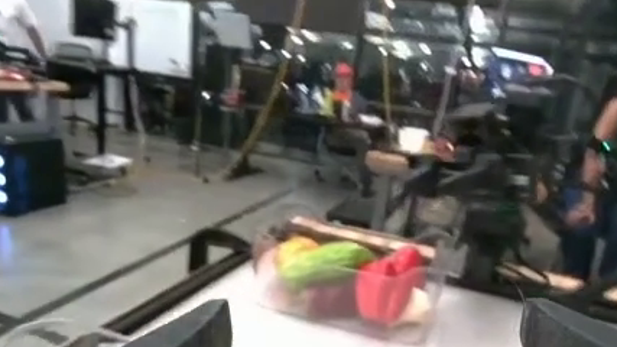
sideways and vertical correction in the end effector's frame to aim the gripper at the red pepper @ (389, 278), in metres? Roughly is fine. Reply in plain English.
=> The in-plane displacement from the gripper axis to the red pepper @ (389, 278) amounts to 0.05 m right and 0.17 m down.
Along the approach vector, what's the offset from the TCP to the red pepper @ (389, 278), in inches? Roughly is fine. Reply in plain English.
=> In the gripper's forward direction, the gap from the tips to the red pepper @ (389, 278) measures 16 in.
